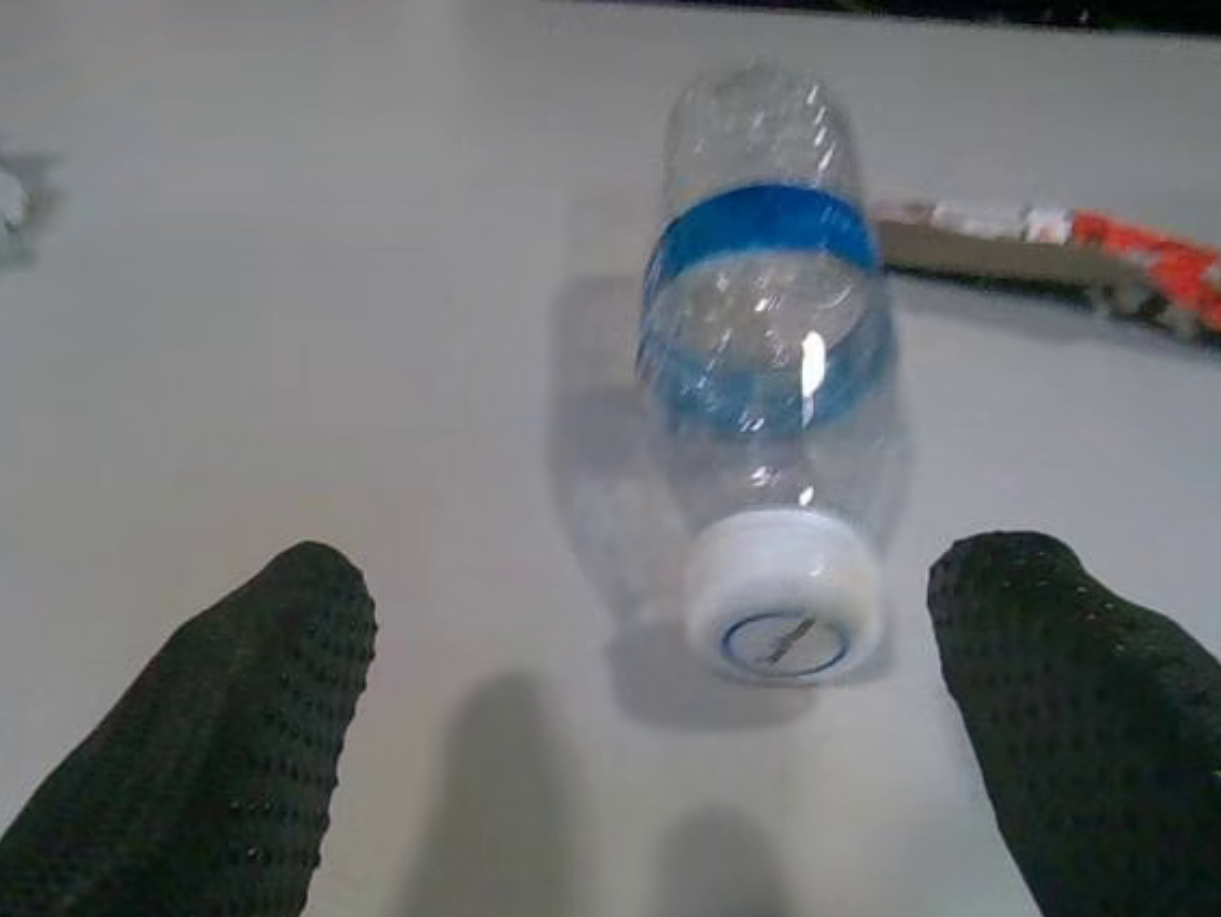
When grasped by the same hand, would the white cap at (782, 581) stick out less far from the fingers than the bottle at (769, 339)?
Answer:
yes
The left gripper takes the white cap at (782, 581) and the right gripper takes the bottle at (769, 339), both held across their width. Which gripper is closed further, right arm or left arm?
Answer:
left arm
